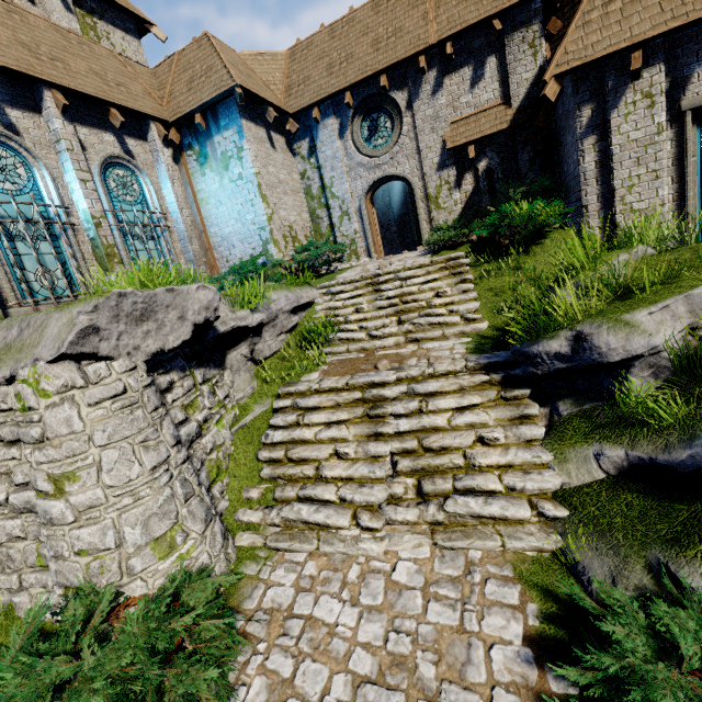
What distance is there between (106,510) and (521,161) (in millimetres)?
13383

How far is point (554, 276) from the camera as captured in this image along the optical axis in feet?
26.5

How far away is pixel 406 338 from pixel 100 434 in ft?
19.6

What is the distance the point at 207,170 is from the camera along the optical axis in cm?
1241

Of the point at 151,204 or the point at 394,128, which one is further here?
the point at 394,128

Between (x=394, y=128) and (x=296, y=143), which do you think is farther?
(x=296, y=143)

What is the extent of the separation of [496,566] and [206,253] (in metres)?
13.1

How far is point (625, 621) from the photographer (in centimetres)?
308

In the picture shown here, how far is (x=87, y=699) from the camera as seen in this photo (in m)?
2.96

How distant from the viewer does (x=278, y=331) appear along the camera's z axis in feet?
29.0

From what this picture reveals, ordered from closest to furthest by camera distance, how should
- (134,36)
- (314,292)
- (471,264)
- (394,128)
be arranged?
1. (471,264)
2. (314,292)
3. (394,128)
4. (134,36)

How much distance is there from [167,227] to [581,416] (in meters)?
12.7

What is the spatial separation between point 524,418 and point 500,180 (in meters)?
9.21

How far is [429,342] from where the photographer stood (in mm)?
7723

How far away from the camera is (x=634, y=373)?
4469 millimetres

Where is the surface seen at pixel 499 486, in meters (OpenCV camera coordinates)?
(2.05, 1.87, 4.85)

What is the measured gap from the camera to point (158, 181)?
38.8ft

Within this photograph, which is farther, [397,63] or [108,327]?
[397,63]

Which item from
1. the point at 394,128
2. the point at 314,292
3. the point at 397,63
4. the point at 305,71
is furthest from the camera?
the point at 305,71

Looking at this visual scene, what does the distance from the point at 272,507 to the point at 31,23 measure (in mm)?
14830

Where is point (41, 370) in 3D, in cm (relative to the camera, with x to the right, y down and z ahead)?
(-389, 24, 441)

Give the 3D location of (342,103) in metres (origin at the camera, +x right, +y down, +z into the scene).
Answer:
(-0.30, -8.99, 12.76)

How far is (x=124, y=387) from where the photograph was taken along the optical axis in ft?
15.5
